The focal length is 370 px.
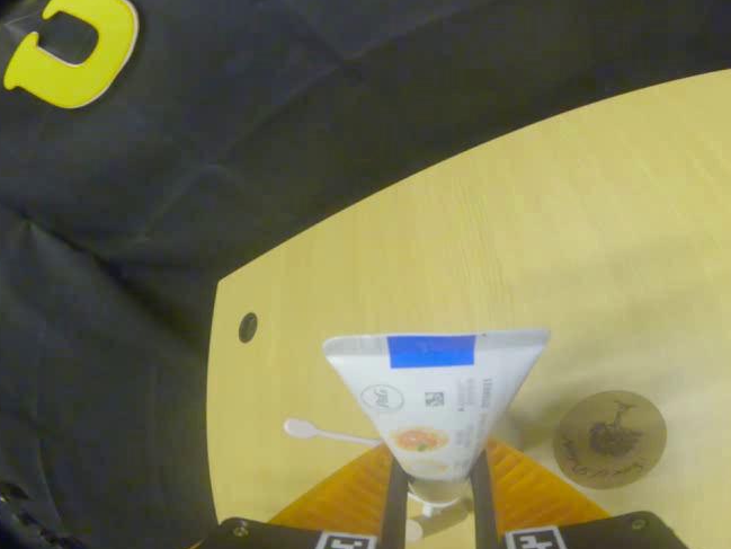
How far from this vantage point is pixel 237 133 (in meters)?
0.503

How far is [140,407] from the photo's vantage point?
780 mm

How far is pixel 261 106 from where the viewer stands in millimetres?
460

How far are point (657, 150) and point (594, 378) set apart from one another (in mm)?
295

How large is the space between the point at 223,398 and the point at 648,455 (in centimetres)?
59.7

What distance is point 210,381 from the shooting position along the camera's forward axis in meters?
0.605

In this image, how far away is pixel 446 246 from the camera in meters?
0.410

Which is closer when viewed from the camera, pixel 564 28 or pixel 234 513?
pixel 564 28

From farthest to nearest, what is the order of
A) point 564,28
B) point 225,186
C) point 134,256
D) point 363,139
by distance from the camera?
point 134,256 > point 225,186 > point 363,139 > point 564,28

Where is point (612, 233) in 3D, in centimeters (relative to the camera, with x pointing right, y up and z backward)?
(23.4, 4.7, -28.7)

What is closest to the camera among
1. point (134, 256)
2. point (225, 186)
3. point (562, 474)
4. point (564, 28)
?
point (562, 474)

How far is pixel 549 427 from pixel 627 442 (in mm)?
71

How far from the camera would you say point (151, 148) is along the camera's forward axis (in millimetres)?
504

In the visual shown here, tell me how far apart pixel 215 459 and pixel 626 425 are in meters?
0.600

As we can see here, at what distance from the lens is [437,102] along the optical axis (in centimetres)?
44.2

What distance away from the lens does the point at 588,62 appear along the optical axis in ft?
1.093

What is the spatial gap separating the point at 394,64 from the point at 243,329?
0.517 meters

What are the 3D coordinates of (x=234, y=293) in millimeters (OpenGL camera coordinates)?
(-259, -40, -679)

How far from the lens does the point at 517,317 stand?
31.6cm

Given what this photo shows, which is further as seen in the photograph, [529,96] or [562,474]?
[529,96]

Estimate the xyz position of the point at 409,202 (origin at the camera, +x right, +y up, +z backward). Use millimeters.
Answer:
(58, 113, -486)

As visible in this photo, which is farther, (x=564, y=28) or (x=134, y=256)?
(x=134, y=256)

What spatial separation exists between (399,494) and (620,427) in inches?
8.88
